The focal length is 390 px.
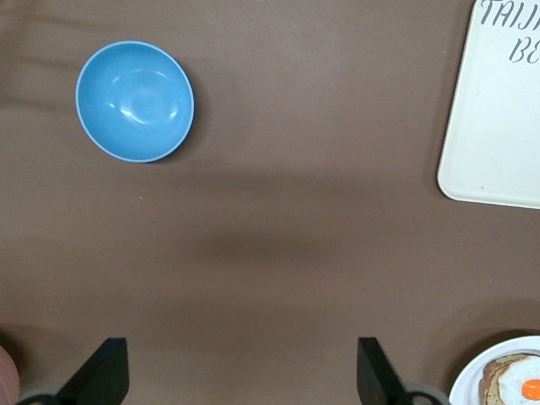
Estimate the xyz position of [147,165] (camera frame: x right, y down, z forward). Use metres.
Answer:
(-0.161, -0.049, 0.508)

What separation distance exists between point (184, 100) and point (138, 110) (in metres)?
0.06

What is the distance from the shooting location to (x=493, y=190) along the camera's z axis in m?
0.52

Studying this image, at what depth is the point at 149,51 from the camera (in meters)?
0.43

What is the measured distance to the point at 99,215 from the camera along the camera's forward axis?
0.53 meters

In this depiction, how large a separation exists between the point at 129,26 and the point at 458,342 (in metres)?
0.62

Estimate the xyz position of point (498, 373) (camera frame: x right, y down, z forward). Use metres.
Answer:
(0.324, 0.243, 0.552)

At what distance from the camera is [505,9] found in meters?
0.46

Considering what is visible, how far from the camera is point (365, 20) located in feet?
1.52

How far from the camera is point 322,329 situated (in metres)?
0.57

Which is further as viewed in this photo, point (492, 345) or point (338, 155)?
point (492, 345)

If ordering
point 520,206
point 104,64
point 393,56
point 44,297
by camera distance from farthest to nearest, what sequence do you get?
point 44,297, point 520,206, point 393,56, point 104,64

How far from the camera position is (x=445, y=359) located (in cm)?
58.0

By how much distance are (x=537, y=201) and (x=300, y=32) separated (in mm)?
385

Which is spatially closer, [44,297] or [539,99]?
[539,99]

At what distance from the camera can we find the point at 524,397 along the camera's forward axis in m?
0.55

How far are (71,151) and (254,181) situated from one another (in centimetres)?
24.2

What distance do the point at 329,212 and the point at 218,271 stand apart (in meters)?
0.17

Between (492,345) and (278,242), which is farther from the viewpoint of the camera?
(492,345)

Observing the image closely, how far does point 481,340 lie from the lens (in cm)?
57.3

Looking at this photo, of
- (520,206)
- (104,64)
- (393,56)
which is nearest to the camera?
(104,64)

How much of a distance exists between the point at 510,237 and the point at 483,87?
0.21 m

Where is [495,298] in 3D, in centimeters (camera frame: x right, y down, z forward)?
(32.2, 13.8, 55.5)
